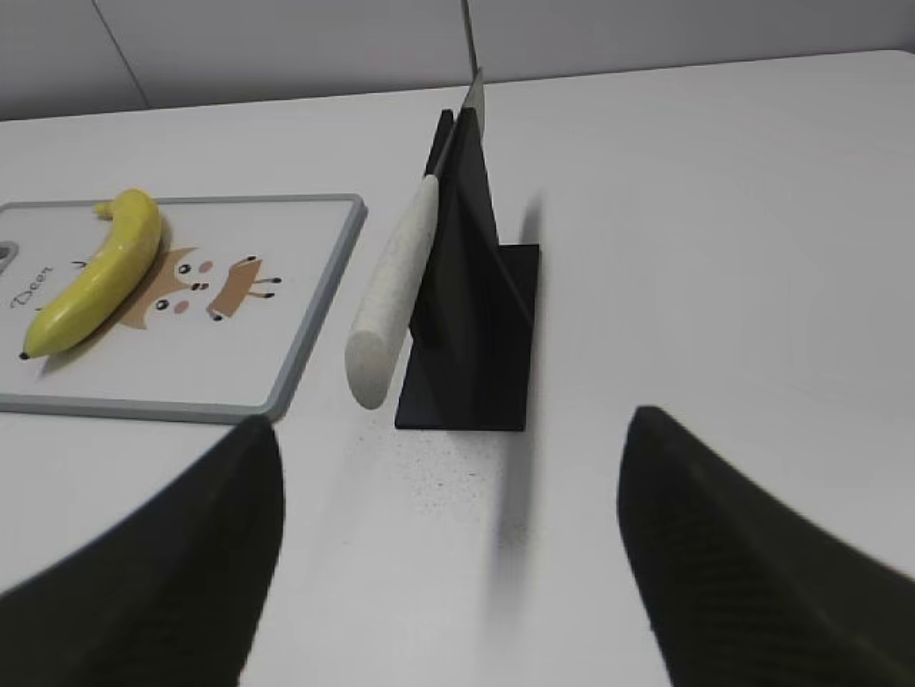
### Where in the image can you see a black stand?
[481, 308]

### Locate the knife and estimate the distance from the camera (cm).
[399, 279], 29.2 cm

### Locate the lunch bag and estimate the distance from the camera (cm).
I can't see the lunch bag here.

